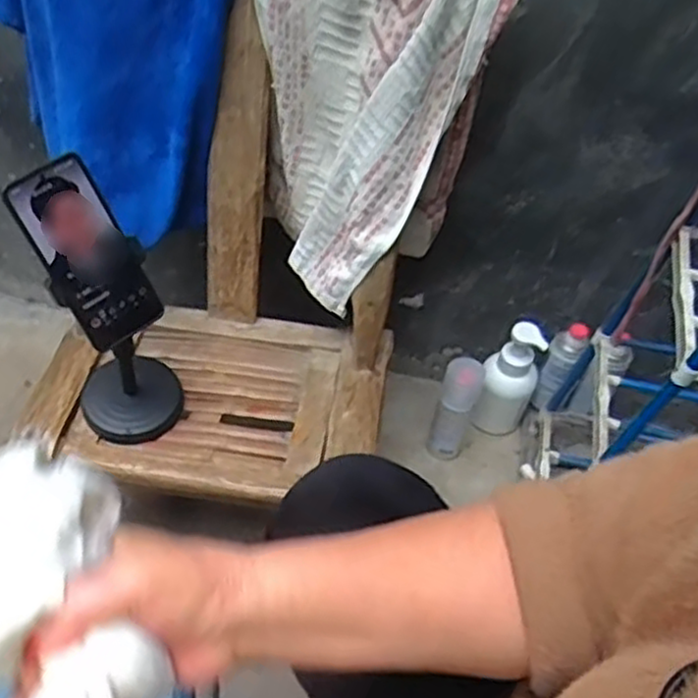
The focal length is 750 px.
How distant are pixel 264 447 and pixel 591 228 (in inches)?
20.11

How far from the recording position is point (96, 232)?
66.7 centimetres

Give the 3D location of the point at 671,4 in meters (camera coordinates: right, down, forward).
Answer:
(0.321, -0.342, 0.828)

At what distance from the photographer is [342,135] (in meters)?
0.800

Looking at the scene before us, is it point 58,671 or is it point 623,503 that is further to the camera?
point 623,503

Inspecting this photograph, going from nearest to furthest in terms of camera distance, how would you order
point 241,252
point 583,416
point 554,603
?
point 554,603, point 241,252, point 583,416

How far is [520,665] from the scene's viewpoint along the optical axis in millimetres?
370

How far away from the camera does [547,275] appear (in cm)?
106.0

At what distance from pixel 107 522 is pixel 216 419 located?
515 millimetres

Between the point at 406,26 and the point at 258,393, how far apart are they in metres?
0.403

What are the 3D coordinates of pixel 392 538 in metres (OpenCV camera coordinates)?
(0.022, 0.098, 0.379)

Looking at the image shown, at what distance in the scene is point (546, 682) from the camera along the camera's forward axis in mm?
369

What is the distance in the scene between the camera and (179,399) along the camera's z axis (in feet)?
2.717

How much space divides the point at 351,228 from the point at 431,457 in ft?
1.389

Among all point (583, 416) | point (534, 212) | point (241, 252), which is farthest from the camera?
point (583, 416)

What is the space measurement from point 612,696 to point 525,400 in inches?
36.24

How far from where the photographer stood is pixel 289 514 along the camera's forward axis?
519 mm

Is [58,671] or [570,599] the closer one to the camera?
[58,671]

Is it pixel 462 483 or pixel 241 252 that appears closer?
pixel 241 252

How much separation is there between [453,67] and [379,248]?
184 millimetres

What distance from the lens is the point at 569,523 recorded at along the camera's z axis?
0.367 metres

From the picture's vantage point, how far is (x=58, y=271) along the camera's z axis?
0.651 meters

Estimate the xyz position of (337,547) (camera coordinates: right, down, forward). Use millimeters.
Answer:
(-6, 99, 364)
